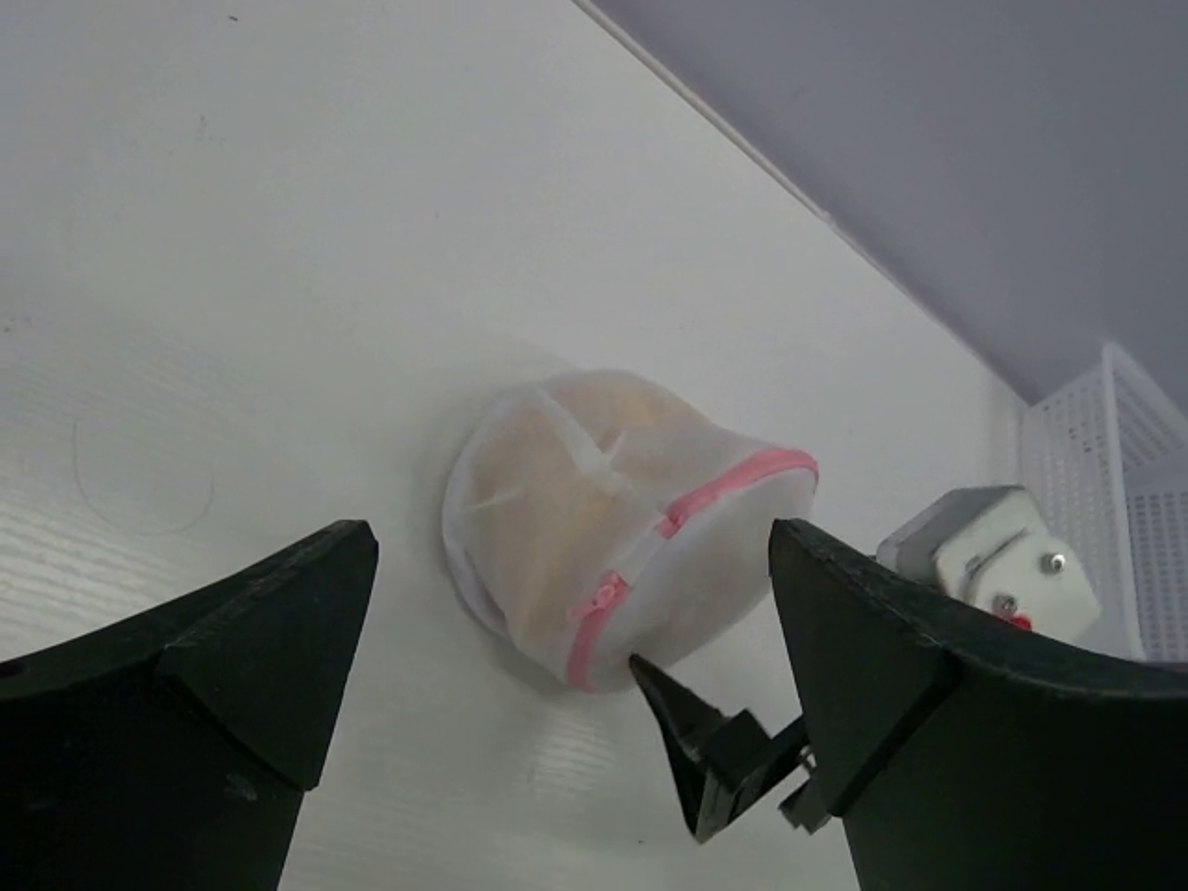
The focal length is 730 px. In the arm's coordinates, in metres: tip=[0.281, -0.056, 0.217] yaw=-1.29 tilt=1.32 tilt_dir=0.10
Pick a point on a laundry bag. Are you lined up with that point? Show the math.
Laundry bag: pixel (613, 531)
Where the gripper would land if it went straight down: (304, 643)
Offset right in the picture ≈ 0.098 m
Offset up in the picture ≈ 0.044 m
Picture right, in the arm's axes = (cos(yaw), sin(yaw)) = (cos(-1.29), sin(-1.29)) = (0.277, -0.961)
Picture up, in the arm's axes = (-sin(yaw), cos(yaw)) = (0.961, 0.277)
Move = offset right * picture right + offset up * picture up = 0.098 * (0.277, -0.961) + 0.044 * (0.961, 0.277) = (0.069, -0.082) m
Target = tip + move = (0.281, -0.056) + (0.069, -0.082) = (0.350, -0.138) m
Length of the move = sqrt(0.069^2 + (-0.082)^2) = 0.107 m
Lined up (within 0.02 m)? 0.107 >= 0.02, so no
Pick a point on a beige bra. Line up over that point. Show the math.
Beige bra: pixel (548, 483)
Where the gripper would land if it went straight down: (304, 643)
Offset right in the picture ≈ 0.082 m
Offset up in the picture ≈ 0.070 m
Picture right, in the arm's axes = (cos(yaw), sin(yaw)) = (cos(-1.29), sin(-1.29)) = (0.277, -0.961)
Picture up, in the arm's axes = (-sin(yaw), cos(yaw)) = (0.961, 0.277)
Move = offset right * picture right + offset up * picture up = 0.082 * (0.277, -0.961) + 0.070 * (0.961, 0.277) = (0.090, -0.059) m
Target = tip + move = (0.281, -0.056) + (0.090, -0.059) = (0.371, -0.115) m
Length of the move = sqrt(0.090^2 + (-0.059)^2) = 0.108 m
Lined up already (within 0.02 m)? 0.108 >= 0.02, so no
